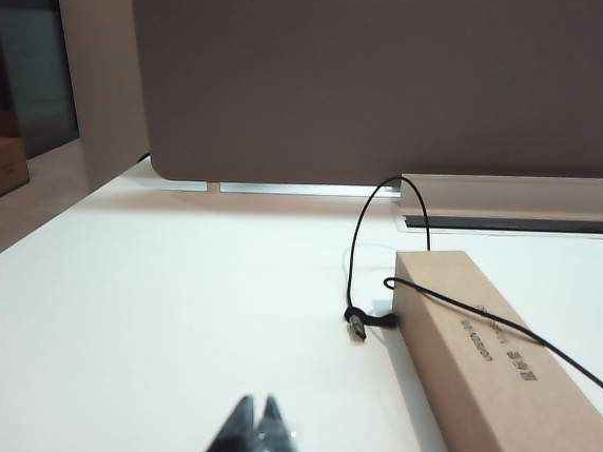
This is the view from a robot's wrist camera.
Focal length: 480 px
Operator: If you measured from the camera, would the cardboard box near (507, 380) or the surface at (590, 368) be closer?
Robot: The cardboard box near (507, 380) is closer to the camera.
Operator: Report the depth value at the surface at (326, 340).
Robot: It's 43.6 centimeters away.
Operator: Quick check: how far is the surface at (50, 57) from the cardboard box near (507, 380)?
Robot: Around 443.9 centimeters, point to point.
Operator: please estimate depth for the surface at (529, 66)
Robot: Somewhere near 70.6 centimeters.
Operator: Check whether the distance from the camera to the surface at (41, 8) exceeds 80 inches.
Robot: Yes
